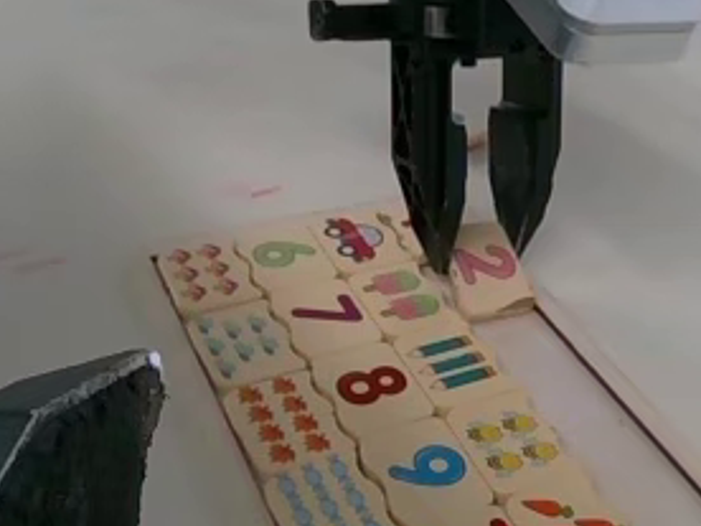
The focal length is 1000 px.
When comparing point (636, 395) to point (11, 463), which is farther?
point (636, 395)

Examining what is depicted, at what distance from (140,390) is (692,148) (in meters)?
0.380

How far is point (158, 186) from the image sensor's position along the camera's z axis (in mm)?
394

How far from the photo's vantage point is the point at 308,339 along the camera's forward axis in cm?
31.4

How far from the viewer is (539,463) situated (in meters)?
0.273

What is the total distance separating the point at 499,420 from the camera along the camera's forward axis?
286 millimetres

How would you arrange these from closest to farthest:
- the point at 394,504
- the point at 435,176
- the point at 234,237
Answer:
the point at 394,504 < the point at 435,176 < the point at 234,237

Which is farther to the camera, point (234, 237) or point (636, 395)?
point (234, 237)

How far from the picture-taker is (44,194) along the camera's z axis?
386mm

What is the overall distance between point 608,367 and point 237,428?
11.8 cm

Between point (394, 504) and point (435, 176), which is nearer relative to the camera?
point (394, 504)

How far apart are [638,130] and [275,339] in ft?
0.714

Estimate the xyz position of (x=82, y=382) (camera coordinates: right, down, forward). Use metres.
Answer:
(-0.023, 0.010, 0.087)

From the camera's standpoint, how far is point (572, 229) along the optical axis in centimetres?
37.5

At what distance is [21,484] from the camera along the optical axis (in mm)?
71

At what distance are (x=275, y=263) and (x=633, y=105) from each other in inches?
8.41

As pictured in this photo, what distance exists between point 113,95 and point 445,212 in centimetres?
19.5

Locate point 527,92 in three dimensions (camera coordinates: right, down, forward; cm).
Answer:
(5.9, -5.7, 33.3)

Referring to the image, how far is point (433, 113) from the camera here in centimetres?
31.8

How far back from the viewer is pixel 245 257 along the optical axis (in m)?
0.350

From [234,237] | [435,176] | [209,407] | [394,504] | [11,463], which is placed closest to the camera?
[11,463]

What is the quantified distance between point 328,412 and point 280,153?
15.9 centimetres

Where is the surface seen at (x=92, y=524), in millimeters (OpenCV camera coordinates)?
(-22, 22, 83)
